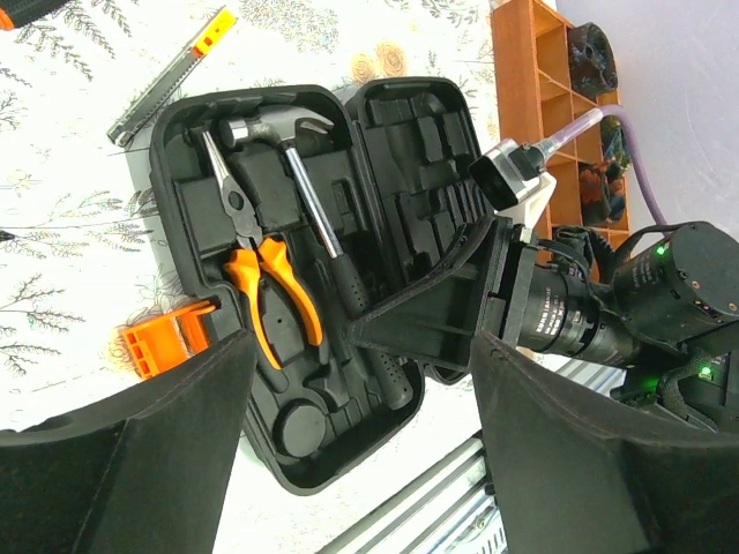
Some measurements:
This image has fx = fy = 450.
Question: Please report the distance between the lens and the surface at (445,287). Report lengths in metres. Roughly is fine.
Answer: 0.28 metres

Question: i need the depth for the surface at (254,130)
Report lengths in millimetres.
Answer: 275 millimetres

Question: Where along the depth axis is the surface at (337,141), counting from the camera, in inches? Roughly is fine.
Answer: 13 inches

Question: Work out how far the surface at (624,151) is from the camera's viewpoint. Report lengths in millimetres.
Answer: 615 millimetres

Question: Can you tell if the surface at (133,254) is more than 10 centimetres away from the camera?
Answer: yes

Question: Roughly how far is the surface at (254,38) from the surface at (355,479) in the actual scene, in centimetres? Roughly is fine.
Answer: 33 centimetres

